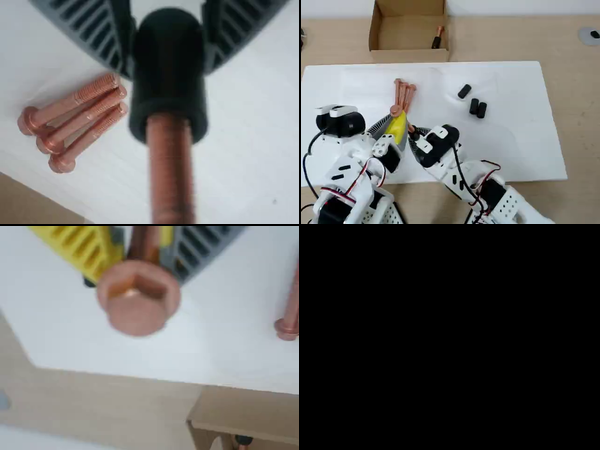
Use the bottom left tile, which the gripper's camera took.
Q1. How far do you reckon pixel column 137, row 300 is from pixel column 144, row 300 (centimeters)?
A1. 0.3cm

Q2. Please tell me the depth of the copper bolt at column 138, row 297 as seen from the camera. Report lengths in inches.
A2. 3.4in

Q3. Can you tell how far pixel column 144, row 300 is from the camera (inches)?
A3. 3.4in

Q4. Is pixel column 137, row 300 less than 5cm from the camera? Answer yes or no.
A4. no

